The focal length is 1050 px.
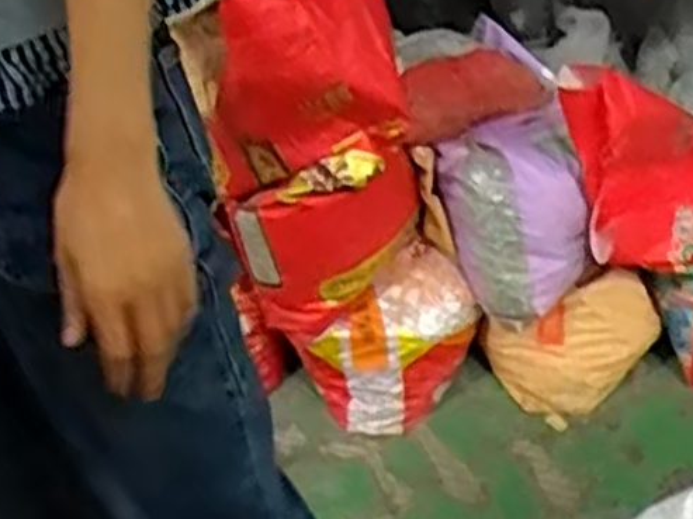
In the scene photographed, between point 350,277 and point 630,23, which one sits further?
point 630,23

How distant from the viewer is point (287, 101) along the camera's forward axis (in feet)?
4.271

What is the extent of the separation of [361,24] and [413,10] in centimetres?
42.8

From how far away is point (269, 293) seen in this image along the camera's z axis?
59.62 inches

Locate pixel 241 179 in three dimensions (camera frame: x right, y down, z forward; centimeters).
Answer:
(-14.1, -10.7, 141.1)

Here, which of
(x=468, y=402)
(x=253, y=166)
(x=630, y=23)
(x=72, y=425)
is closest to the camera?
(x=72, y=425)

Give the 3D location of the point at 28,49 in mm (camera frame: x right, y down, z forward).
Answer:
(-182, -120, 608)

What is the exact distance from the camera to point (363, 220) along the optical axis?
1443 mm

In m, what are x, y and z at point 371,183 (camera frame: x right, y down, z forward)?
(0.034, -0.101, 1.403)

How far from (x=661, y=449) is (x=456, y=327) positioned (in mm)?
334

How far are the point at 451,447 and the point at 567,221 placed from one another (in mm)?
363

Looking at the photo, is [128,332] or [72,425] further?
[72,425]

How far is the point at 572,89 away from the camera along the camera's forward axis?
4.373 feet

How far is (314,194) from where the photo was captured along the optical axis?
4.561 ft

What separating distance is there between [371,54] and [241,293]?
0.419m

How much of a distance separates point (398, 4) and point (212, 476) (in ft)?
3.489

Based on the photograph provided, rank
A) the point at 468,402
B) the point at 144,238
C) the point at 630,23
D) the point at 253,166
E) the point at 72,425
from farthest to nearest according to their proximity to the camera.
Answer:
the point at 630,23 > the point at 468,402 > the point at 253,166 > the point at 72,425 > the point at 144,238

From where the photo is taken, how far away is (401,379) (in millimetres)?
1478

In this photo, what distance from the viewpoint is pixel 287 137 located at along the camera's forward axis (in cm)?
135.5

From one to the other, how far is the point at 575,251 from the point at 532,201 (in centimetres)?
10.7

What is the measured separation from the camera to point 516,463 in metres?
1.466

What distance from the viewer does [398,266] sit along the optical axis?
5.014 ft
